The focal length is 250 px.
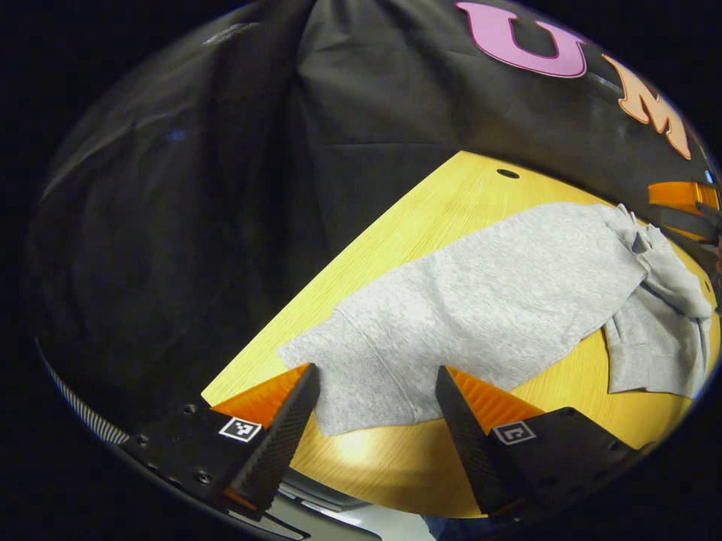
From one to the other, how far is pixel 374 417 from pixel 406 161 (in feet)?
2.137

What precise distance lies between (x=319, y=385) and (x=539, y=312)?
0.190m

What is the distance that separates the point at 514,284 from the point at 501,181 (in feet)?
1.094

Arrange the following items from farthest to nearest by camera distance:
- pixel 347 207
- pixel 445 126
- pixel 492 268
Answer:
1. pixel 347 207
2. pixel 445 126
3. pixel 492 268

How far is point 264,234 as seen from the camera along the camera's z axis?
1.664 feet

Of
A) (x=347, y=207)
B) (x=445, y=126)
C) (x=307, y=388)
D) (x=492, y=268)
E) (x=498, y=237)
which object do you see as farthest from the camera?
(x=347, y=207)

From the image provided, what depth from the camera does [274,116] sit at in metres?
0.401

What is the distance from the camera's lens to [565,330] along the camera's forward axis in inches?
5.62

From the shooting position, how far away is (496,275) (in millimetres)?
205

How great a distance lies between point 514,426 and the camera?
0.059m

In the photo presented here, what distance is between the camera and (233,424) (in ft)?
0.214

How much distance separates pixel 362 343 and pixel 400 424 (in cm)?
7.0

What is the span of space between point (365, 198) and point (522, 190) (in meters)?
0.433

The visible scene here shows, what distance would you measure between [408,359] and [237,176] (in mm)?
453

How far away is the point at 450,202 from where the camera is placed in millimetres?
335

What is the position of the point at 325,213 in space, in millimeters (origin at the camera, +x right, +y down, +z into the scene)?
(-110, -195, 705)

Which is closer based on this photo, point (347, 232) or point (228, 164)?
point (228, 164)

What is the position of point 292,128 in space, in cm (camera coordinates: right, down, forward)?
(-17.1, -38.2, 46.5)

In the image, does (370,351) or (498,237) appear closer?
(370,351)

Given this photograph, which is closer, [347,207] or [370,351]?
[370,351]

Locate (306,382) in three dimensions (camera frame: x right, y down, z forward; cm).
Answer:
(-3.3, 7.3, 12.3)

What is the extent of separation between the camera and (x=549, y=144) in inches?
14.62

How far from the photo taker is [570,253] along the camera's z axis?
208mm
